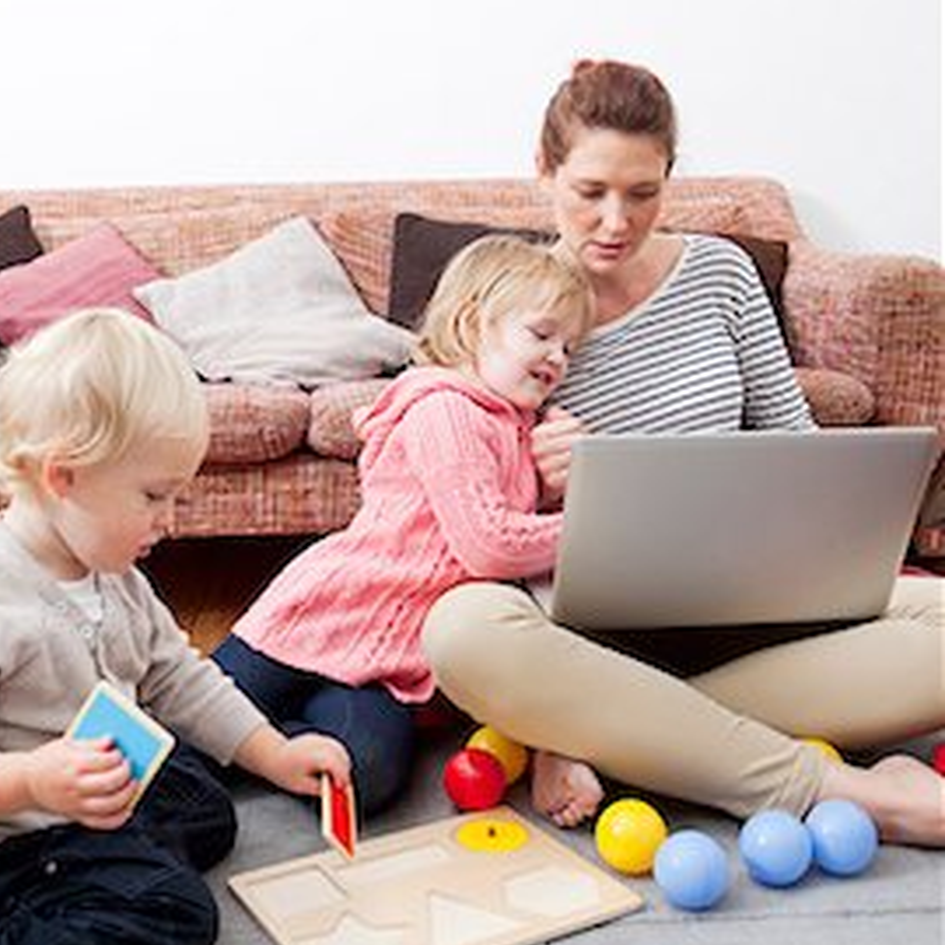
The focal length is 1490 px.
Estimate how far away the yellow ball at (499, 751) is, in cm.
157.0
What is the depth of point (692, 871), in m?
1.280
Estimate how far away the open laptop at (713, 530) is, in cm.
141.8
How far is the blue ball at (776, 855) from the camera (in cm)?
132.0
